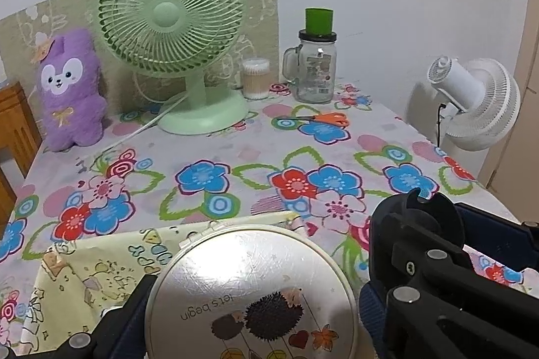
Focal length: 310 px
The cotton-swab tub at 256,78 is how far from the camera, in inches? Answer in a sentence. The range from the camera to the cotton-swab tub at 256,78 is 22.4 in.
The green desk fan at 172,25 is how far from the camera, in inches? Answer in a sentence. The range from the camera to the green desk fan at 172,25 is 13.3 in.
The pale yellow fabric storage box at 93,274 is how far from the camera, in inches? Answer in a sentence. The range from the camera to the pale yellow fabric storage box at 93,274 is 8.4 in.
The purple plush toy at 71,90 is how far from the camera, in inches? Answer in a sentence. The range from the camera to the purple plush toy at 71,90 is 17.0 in.
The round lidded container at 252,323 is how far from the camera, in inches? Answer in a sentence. The range from the camera to the round lidded container at 252,323 is 3.7 in.
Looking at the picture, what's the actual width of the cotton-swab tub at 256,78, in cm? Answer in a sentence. A grasp on the cotton-swab tub at 256,78 requires a jaw opening of about 6.1 cm.
